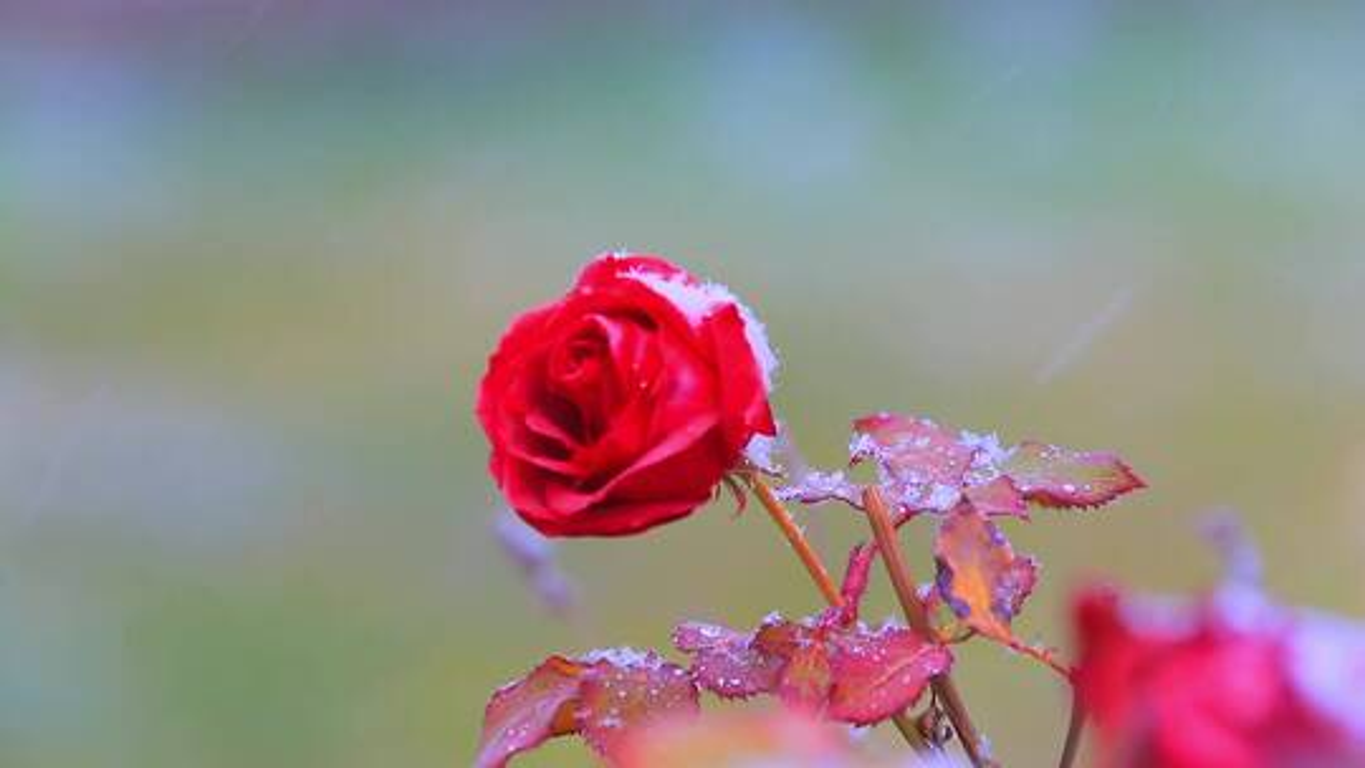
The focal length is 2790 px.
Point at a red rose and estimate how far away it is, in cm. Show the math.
Location: (623, 397)
Edge pixels: (501, 488), (744, 309)
Apparent size = √((744 - 501)² + (488 - 309)²) = 302 px
True size ≈ 6.6 cm
Depth = focal length · true size / apparent size = 2790 · 6.6 / 302 = 61.0 cm
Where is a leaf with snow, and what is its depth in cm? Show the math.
Location: (817, 665)
Edge pixels: (678, 648), (944, 670)
Apparent size = √((944 - 678)² + (670 - 648)²) = 267 px
True size ≈ 5.7 cm
Depth = focal length · true size / apparent size = 2790 · 5.7 / 267 = 59.6 cm
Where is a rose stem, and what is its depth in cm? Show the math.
Location: (822, 582)
Edge pixels: (754, 473), (923, 751)
Apparent size = √((923 - 754)² + (751 - 473)²) = 325 px
True size ≈ 7.5 cm
Depth = focal length · true size / apparent size = 2790 · 7.5 / 325 = 64.4 cm
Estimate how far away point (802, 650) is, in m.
0.609
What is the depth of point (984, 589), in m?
0.585
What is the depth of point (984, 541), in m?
0.587
